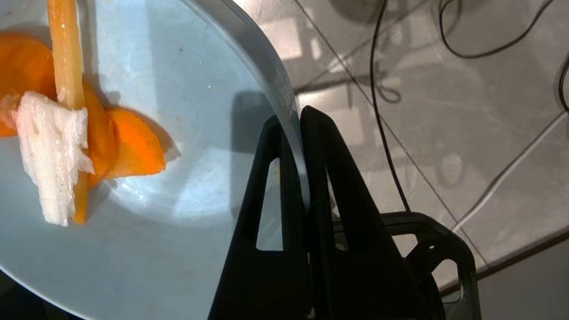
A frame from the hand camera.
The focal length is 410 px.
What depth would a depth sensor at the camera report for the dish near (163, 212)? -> around 160 mm
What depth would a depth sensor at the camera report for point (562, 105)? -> around 738 mm
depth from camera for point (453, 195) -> around 830 mm
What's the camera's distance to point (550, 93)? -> around 728 mm
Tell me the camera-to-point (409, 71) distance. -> around 719 mm
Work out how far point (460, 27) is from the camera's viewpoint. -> around 684 mm
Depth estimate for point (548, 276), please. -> around 806 mm
